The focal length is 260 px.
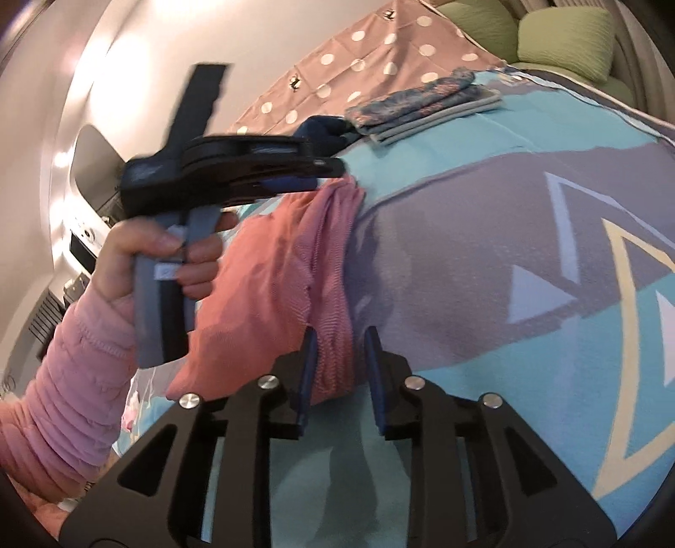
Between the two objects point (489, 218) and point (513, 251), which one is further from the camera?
point (489, 218)

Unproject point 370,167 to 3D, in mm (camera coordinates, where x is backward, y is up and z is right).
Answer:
(-318, 130, 42)

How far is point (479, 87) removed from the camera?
0.920ft

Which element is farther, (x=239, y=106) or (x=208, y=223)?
(x=239, y=106)

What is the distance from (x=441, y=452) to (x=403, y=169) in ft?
0.849

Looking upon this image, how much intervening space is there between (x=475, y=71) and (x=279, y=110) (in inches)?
36.10

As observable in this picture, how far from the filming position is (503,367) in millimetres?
83

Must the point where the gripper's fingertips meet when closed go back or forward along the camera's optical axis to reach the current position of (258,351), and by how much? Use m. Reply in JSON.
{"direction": "forward", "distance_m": 0.023}

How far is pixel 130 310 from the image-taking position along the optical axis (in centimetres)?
12.6

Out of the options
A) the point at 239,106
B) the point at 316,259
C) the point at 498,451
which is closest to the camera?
the point at 498,451

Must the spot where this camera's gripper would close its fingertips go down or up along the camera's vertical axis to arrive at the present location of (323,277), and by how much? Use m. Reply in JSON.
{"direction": "up", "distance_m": 0.030}

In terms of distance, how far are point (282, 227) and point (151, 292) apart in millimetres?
149

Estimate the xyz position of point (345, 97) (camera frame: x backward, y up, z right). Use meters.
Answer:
(-0.924, 0.714, 0.031)

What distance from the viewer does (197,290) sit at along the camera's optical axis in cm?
15.1

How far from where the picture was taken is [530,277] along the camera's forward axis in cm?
10.0

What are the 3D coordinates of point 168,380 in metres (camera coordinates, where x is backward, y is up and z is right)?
(-0.275, -0.157, -0.234)

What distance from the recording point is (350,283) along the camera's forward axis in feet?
0.596

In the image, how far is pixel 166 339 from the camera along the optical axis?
13.4 cm

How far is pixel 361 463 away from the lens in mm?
89

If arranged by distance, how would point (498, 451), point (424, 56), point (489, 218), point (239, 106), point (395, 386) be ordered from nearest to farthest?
point (498, 451), point (395, 386), point (489, 218), point (424, 56), point (239, 106)

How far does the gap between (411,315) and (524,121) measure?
0.975ft

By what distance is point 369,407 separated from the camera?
0.108 m

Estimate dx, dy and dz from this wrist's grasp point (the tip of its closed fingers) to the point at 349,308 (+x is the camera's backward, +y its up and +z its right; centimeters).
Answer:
(-3.6, 1.0, 0.6)

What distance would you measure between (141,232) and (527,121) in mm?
397

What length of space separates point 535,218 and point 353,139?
0.457 meters

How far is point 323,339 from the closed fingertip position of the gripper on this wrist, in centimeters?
1.2
